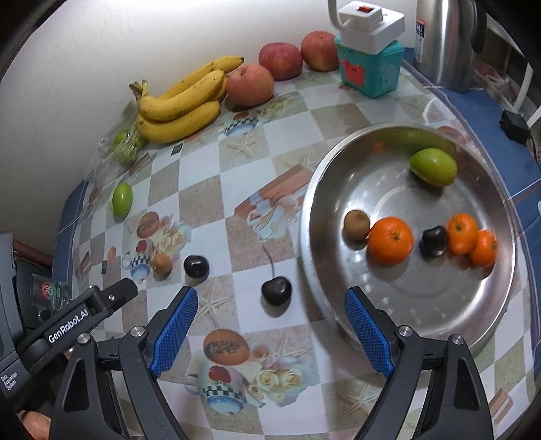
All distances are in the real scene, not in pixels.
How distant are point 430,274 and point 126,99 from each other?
0.606 meters

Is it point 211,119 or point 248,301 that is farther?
point 211,119

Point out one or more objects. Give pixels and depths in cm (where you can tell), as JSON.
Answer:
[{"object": "steel kettle", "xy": [446, 40]}, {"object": "small kiwi", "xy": [356, 224], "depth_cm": 16.2}, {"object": "steel bowl", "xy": [324, 189], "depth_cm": 17.7}, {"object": "green fruit", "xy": [433, 166], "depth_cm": 14.7}, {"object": "power strip", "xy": [372, 33]}, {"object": "stemmed dark cherry", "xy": [276, 290], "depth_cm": 17.0}]

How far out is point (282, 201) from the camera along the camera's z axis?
0.213 m

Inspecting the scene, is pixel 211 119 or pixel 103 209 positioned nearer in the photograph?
pixel 211 119

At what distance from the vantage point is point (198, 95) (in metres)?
0.253

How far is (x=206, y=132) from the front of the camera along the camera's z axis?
290 millimetres

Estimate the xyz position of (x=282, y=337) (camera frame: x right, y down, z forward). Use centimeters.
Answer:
(1.2, 9.5, 17.2)

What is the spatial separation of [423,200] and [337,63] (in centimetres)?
26.6

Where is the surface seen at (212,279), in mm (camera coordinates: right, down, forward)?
(-60, 49, 211)

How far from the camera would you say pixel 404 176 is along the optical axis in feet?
0.592

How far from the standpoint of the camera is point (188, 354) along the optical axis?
0.191m

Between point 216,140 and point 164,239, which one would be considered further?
point 216,140

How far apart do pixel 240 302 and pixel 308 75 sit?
359 mm

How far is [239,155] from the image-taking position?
9.79 inches

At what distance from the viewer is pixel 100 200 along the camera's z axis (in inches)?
13.75

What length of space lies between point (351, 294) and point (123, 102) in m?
0.545

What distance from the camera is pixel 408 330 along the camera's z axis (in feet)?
0.216
